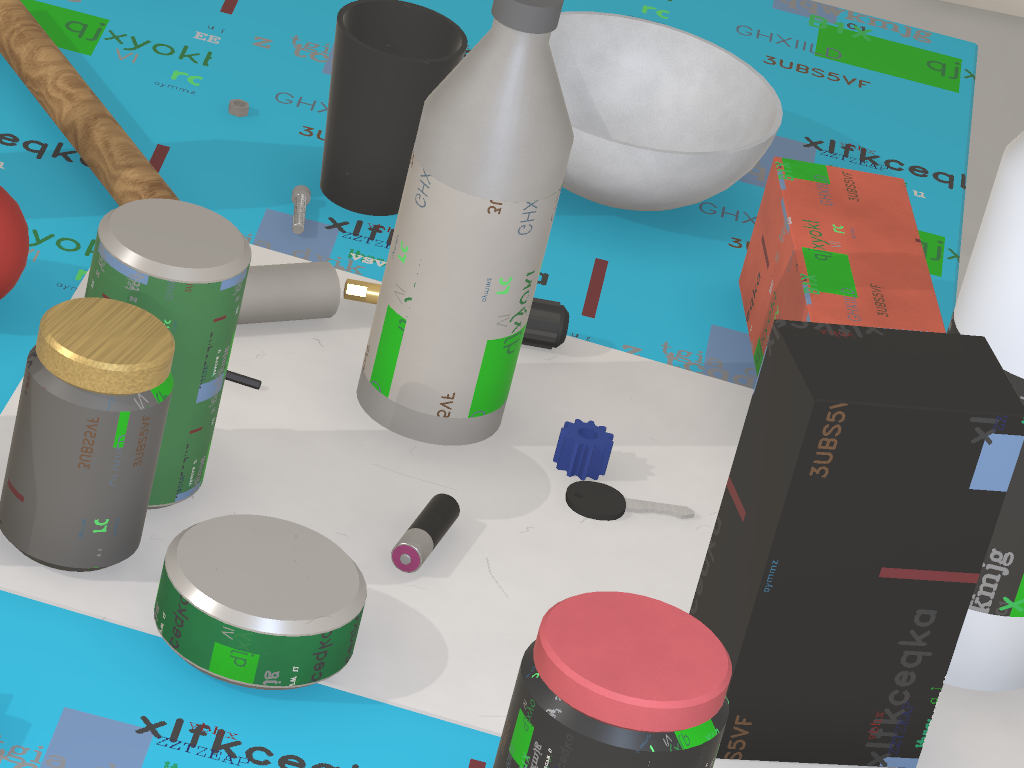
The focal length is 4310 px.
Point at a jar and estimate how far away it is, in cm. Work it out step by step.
Pixel: (617, 688)
Edges: (516, 679), (729, 679)
Size in the image = 729 − 516 = 213 px
Actual size ≈ 8.3 cm
Distance from the camera = focal length × actual size / size in the image = 4310 × 8.3 / 213 = 167.9 cm
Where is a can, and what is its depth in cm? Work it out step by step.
Pixel: (260, 602)
Edges: (160, 578), (358, 626)
Size in the image = √((358 − 160)² + (626 − 578)²) = 204 px
Actual size ≈ 8.3 cm
Distance from the camera = focal length × actual size / size in the image = 4310 × 8.3 / 204 = 175.4 cm
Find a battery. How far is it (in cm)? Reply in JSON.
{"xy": [425, 533], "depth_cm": 187.1}
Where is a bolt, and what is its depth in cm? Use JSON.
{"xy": [300, 204], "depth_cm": 211.9}
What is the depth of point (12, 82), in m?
2.18
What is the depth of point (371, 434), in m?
1.96
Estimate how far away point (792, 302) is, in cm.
203.1
